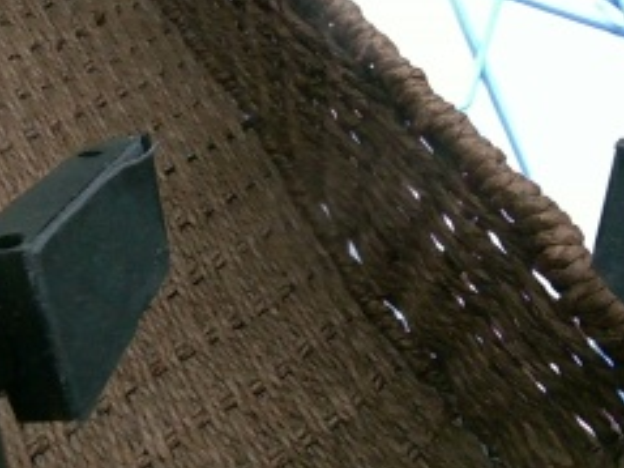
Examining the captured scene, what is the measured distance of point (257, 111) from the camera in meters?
0.252

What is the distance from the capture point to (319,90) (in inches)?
6.85

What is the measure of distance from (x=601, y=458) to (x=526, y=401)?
31 millimetres

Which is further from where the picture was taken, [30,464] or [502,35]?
[502,35]

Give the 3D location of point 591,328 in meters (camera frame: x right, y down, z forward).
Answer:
(0.055, 0.019, 0.109)

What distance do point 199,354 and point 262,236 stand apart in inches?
2.11

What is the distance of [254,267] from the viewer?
23.2 centimetres

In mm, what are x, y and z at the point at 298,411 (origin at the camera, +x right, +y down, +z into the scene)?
(-4, 64, 206)

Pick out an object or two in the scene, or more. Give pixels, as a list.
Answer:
- hangers (604, 27)

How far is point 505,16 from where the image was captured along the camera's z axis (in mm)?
309

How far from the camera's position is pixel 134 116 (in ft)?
0.881

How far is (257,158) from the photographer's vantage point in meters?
0.258

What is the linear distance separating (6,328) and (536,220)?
0.306 ft

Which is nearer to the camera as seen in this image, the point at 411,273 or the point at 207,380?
the point at 411,273

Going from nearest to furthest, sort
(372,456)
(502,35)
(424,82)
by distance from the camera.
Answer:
(424,82)
(372,456)
(502,35)

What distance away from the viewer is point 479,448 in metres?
0.200

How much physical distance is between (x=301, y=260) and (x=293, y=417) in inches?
2.43

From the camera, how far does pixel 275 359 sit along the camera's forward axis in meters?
0.215
